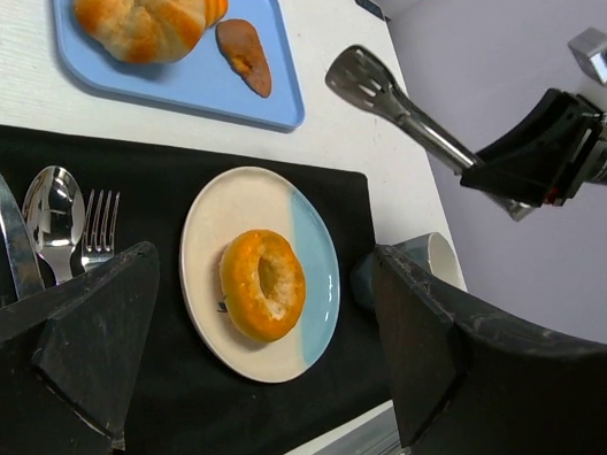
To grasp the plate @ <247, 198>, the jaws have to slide left.
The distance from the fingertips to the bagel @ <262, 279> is 264mm.
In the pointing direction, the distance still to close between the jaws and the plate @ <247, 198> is 211mm.
